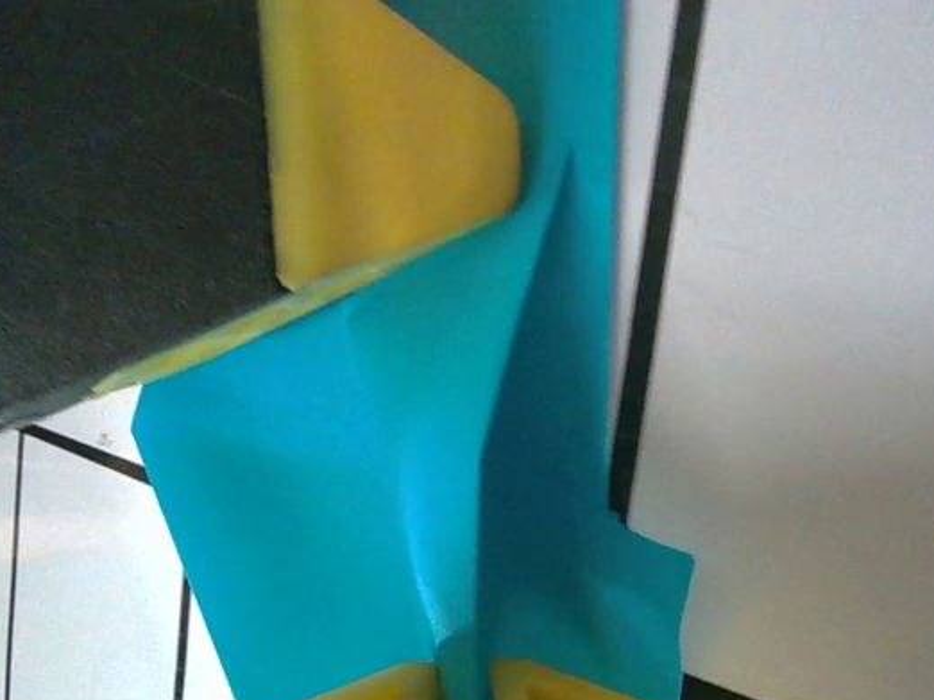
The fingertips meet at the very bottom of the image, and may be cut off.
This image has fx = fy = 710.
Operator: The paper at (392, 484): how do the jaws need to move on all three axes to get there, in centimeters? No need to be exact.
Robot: left 1, up 1, forward 3
